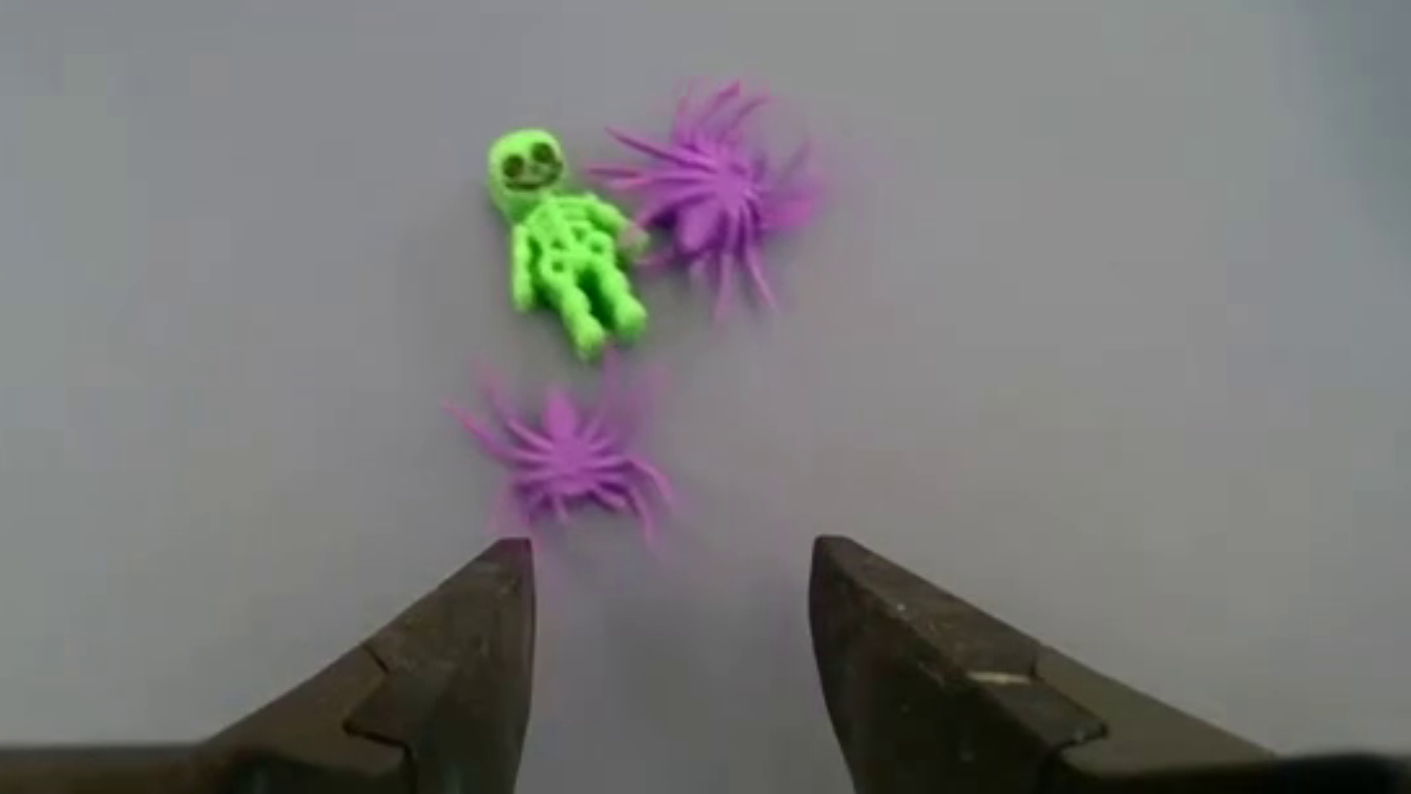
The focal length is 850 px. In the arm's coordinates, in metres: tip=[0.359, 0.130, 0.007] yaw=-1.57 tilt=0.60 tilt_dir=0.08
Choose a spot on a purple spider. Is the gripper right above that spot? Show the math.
Purple spider: at (711, 193)
Going straight down, the gripper lands at: (685, 588)
Gap right in the image ≈ 0.004 m
Gap up in the image ≈ 0.057 m
Image right, in the arm's axes = (cos(yaw), sin(yaw)) = (cos(-1.57), sin(-1.57)) = (0.001, -1.000)
Image up, in the arm's axes = (-sin(yaw), cos(yaw)) = (1.000, 0.001)
Move = gap right × image right + gap up × image up = 0.004 × (0.001, -1.000) + 0.057 × (1.000, 0.001) = (0.057, -0.004) m
Goal = tip + move = (0.359, 0.130) + (0.057, -0.004) = (0.416, 0.126) m
Distance to move = √(0.057² + (-0.004)²) = 0.057 m
Lined up (within 0.02 m)? 0.057 ≥ 0.02, so no
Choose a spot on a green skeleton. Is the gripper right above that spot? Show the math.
Green skeleton: at (561, 232)
Going straight down, the gripper lands at: (685, 588)
Gap right in the image ≈ -0.018 m
Gap up in the image ≈ 0.050 m
Image right, in the arm's axes = (cos(yaw), sin(yaw)) = (cos(-1.57), sin(-1.57)) = (0.001, -1.000)
Image up, in the arm's axes = (-sin(yaw), cos(yaw)) = (1.000, 0.001)
Move = gap right × image right + gap up × image up = -0.018 × (0.001, -1.000) + 0.050 × (1.000, 0.001) = (0.050, 0.018) m
Goal = tip + move = (0.359, 0.130) + (0.050, 0.018) = (0.409, 0.148) m
Distance to move = √(0.050² + 0.018²) = 0.053 m
Lined up (within 0.02 m)? 0.053 ≥ 0.02, so no
